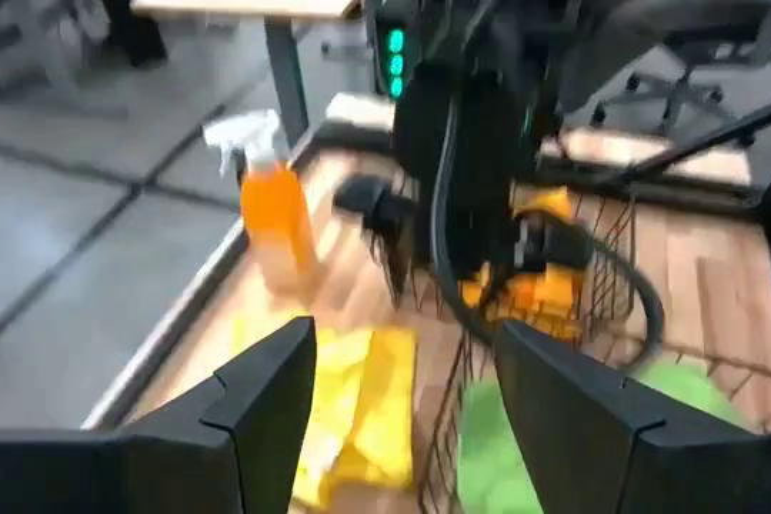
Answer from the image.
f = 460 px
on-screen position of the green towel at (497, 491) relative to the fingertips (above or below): Below.
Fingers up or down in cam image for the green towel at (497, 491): Down.
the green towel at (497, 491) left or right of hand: Right.
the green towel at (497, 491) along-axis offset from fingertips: 0.21 metres.
